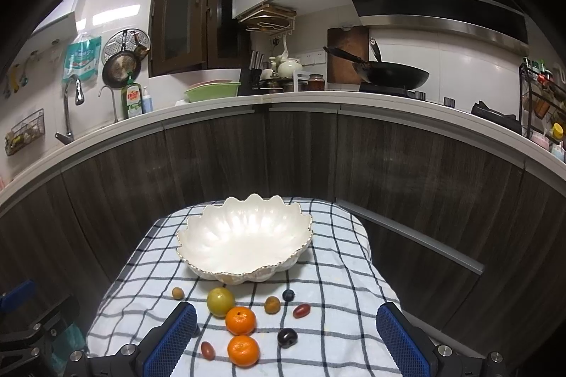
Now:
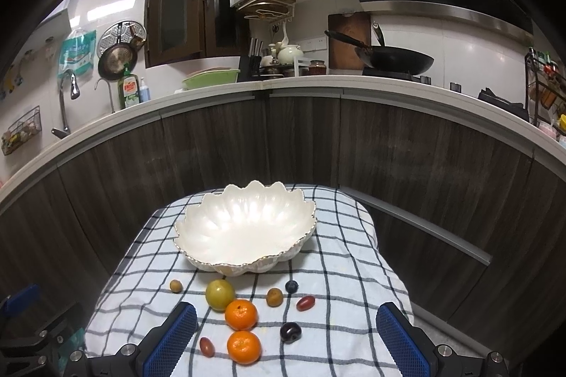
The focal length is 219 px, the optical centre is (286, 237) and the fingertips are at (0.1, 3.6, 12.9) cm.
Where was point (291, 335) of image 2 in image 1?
[287, 339]
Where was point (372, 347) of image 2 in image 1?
[364, 351]
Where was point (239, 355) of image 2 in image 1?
[238, 357]
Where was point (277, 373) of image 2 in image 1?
[274, 375]
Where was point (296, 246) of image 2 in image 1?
[293, 257]
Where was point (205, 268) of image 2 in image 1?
[206, 277]
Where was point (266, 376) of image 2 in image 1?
out of view
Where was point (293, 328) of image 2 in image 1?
[289, 333]
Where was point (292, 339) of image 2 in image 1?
[289, 344]
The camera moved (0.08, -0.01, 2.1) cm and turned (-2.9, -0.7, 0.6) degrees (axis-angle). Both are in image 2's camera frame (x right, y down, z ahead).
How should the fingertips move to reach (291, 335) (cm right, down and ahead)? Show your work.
Same point in image 1: (287, 339)
Lens distortion: small
With the camera's turn undone = (287, 339) rotated by (2.9, 0.7, -0.6) degrees = (291, 326)
Disparity in y = 326 - 335 = -9 px, too small to triangulate
Depth ≈ 26.4 cm
Right of the camera ≈ 0.6 cm
Down from the camera ≈ 12.6 cm
Offset = (right, down, depth) - fingertips = (0.6, 12.6, 26.4) - (0.1, 3.6, 12.9) = (0.5, 9.0, 13.5) cm
Would the fingertips close on that exact spot? no
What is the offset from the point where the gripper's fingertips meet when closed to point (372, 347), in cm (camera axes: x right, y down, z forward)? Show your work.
Same point in image 1: (364, 351)
Lens distortion: too large to triangulate
Depth ≈ 23.9 cm
Right of the camera ≈ 10.9 cm
Down from the camera ≈ 14.0 cm
Offset = (right, down, depth) - fingertips = (10.9, 14.0, 23.9) - (0.1, 3.6, 12.9) = (10.8, 10.4, 11.0) cm
Would the fingertips close on that exact spot? no
